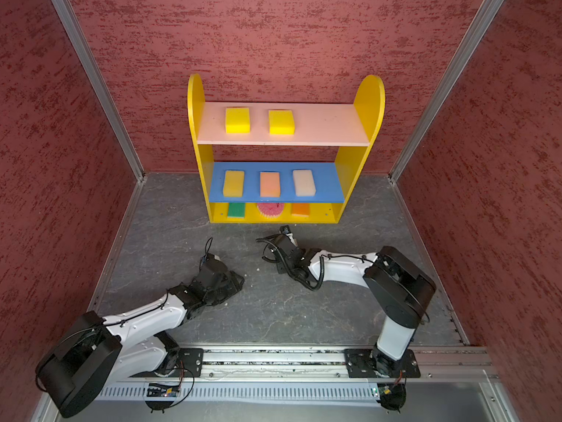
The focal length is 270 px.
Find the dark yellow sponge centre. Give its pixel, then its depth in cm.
(233, 185), 98.0 cm
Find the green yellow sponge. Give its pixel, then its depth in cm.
(236, 210), 107.1 cm
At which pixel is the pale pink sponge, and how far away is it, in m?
(304, 182), 0.991 m
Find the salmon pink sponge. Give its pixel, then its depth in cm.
(270, 181), 98.3 cm
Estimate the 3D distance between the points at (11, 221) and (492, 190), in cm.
124.6
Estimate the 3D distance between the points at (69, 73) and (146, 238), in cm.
59.1
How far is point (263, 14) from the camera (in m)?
0.770
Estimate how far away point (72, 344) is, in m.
0.432
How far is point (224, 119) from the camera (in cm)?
77.0
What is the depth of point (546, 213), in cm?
62.0
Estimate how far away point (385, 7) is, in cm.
76.3
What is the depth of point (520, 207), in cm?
68.2
